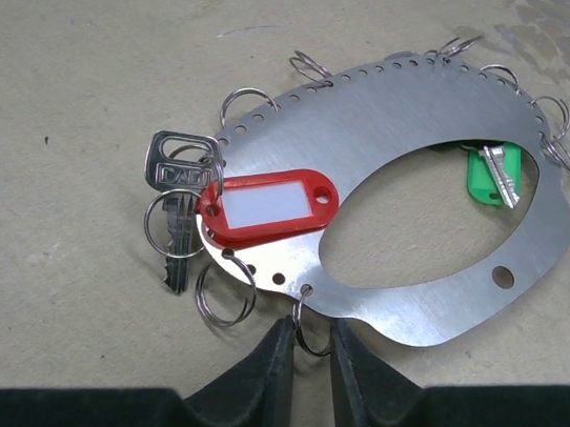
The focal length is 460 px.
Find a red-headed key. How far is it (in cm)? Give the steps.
Position in the image: (273, 206)
Opposite edges: (203, 219), (336, 192)
Size in pixels = sqrt((336 - 203)^2 + (219 - 192)^2) = 136 px
Physical size ≈ 4.7 cm
Depth = focal length * physical size / size in pixels = 460 * 4.7 / 136 = 15.9 cm
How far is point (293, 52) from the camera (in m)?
0.212
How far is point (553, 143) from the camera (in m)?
0.207
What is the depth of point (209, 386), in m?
0.089
